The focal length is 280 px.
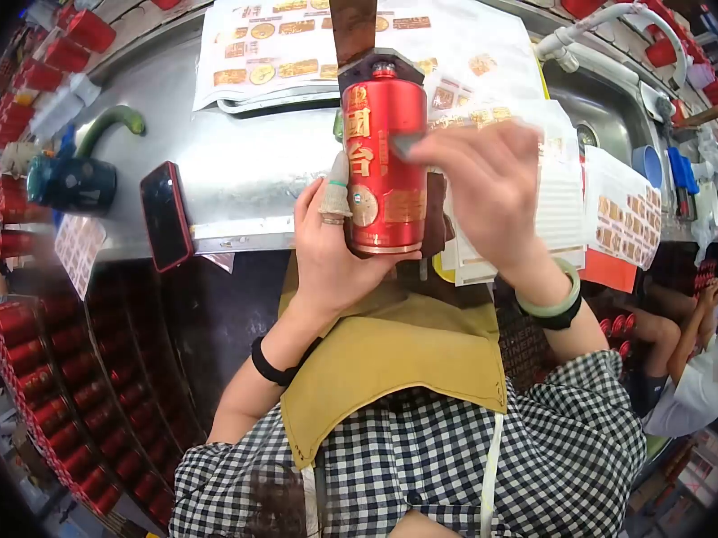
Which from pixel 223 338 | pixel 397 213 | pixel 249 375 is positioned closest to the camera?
pixel 397 213

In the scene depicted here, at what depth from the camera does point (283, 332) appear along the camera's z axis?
0.295 m

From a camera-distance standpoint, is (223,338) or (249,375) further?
(223,338)

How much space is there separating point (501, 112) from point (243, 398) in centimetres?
54.4

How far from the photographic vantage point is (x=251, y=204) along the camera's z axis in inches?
13.97

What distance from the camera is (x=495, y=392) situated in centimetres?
17.4

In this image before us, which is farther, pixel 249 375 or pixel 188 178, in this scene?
pixel 188 178

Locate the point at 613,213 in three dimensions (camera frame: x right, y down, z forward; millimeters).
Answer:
(474, -98, 341)

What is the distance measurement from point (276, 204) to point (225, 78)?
0.236 m

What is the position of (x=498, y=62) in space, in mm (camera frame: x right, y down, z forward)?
(229, -343, 319)

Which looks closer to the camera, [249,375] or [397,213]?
[397,213]

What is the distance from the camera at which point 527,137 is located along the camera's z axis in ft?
0.511

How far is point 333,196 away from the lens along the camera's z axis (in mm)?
241

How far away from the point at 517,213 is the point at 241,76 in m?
0.424

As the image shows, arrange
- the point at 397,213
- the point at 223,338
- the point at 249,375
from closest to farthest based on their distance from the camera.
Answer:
the point at 397,213, the point at 249,375, the point at 223,338

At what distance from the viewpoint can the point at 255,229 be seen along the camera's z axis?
360 mm

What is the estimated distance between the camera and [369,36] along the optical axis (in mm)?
197

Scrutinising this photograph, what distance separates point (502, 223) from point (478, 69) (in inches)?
12.93

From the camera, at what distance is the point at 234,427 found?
273 mm

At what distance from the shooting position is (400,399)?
0.213 meters

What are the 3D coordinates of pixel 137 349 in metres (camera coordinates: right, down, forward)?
(-0.894, 0.331, 0.810)

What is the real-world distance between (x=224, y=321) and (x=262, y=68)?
3.178 feet

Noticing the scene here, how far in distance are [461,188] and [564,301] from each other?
0.168 m
